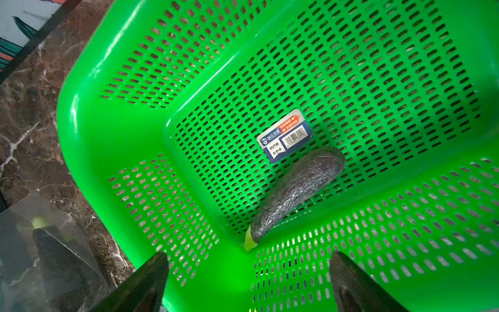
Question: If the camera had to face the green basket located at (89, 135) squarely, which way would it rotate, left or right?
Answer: Left

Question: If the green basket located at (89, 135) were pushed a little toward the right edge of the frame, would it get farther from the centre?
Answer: No

